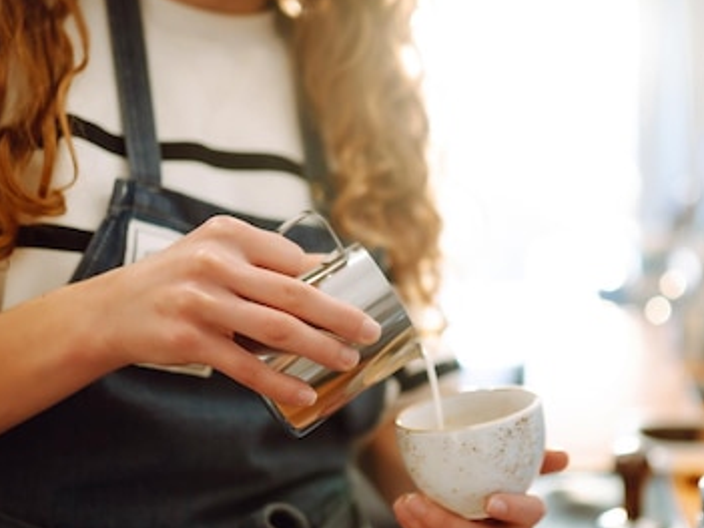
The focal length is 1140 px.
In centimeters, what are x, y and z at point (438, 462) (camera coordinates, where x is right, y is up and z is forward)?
(6, -14, 80)

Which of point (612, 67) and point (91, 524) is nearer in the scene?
point (91, 524)

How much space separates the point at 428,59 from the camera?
1272 millimetres

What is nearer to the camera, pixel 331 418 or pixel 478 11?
pixel 331 418

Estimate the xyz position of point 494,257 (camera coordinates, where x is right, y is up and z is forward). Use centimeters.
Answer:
(66, 3, 526)

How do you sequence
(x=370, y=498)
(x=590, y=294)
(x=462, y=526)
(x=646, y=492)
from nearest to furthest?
(x=462, y=526) → (x=646, y=492) → (x=370, y=498) → (x=590, y=294)

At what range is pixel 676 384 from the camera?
2.39 metres

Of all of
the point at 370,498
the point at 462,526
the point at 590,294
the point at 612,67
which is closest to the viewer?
the point at 462,526

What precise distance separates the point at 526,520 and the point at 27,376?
381 millimetres

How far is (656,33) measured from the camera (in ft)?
14.9

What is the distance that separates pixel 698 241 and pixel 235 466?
241 centimetres

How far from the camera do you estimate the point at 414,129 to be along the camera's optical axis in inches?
47.7

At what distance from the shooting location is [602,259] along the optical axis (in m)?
4.47

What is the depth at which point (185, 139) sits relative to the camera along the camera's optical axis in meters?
1.03

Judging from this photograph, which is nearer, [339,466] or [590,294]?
[339,466]

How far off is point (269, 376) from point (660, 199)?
4.28 meters

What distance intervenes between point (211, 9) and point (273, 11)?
97 millimetres

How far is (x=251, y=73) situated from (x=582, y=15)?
4068 mm

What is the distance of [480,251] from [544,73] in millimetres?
824

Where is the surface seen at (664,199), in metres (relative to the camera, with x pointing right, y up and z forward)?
(1.30, 0.27, 4.67)

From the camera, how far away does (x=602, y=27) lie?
4.85 meters

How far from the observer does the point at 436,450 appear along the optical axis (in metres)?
0.80

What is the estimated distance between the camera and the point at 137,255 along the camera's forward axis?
0.94m
